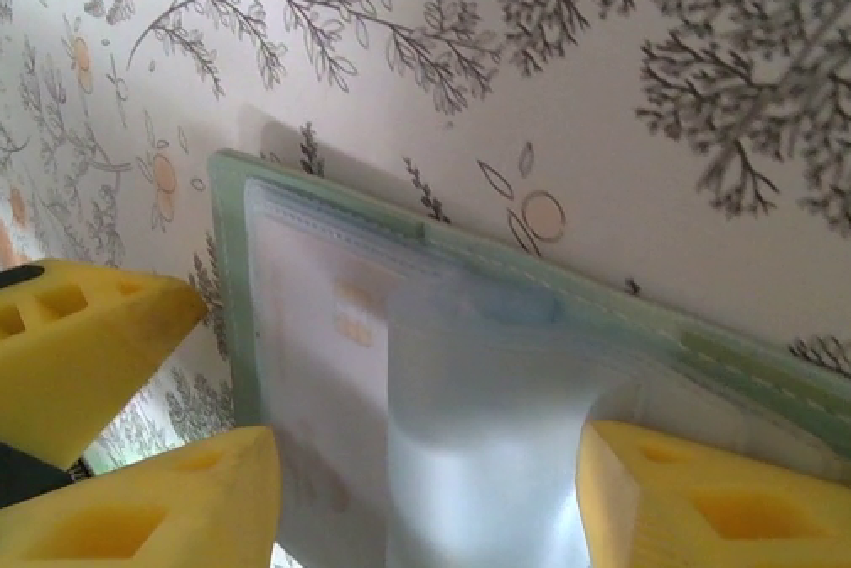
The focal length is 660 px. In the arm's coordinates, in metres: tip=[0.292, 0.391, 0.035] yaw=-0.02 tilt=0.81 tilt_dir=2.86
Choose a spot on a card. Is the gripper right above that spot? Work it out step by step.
Card: pixel (337, 324)
Spot straight below the gripper: (487, 418)
Error right in the picture ≈ -0.035 m
Error up in the picture ≈ 0.006 m
Picture right, in the arm's axes = (cos(yaw), sin(yaw)) = (cos(-0.02), sin(-0.02)) = (1.000, -0.020)
Picture up, in the arm's axes = (-sin(yaw), cos(yaw)) = (0.020, 1.000)
Move = error right × picture right + error up × picture up = -0.035 × (1.000, -0.020) + 0.006 × (0.020, 1.000) = (-0.035, 0.007) m
New position = tip + move = (0.292, 0.391) + (-0.035, 0.007) = (0.257, 0.398) m
Distance to move = √((-0.035)² + 0.007²) = 0.036 m
Lined up (within 0.02 m)? 0.036 ≥ 0.02, so no
